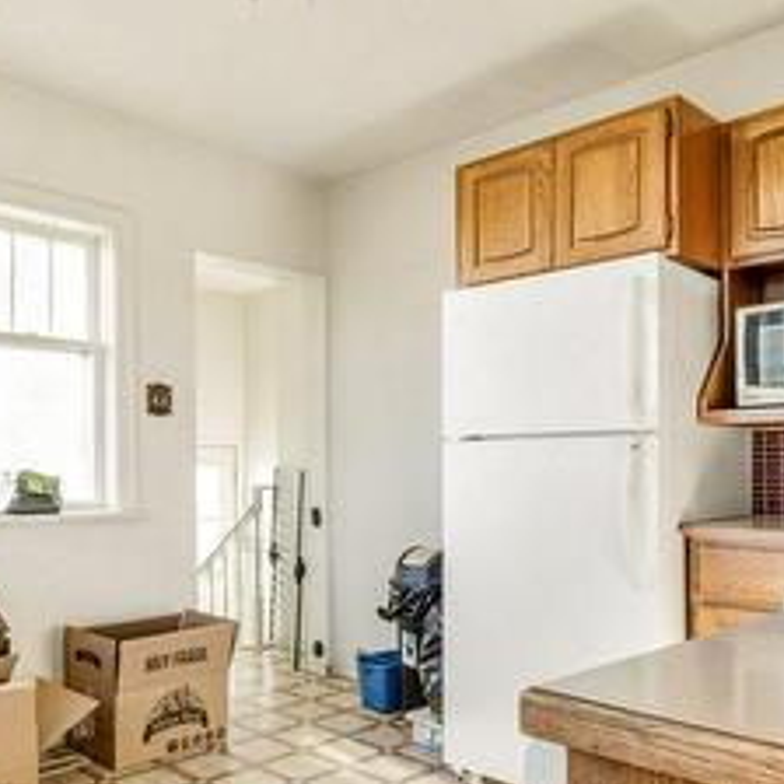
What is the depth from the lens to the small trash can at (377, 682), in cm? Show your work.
Edges: (380, 649), (380, 714)
Physical span parallel to the image plane ≈ 29.4 cm
Apparent span = 714 - 649 = 65 px
Focal length ≈ 870 px
Distance = focal length · physical span / apparent span = 870 · 29.4 / 65 = 393.5 cm
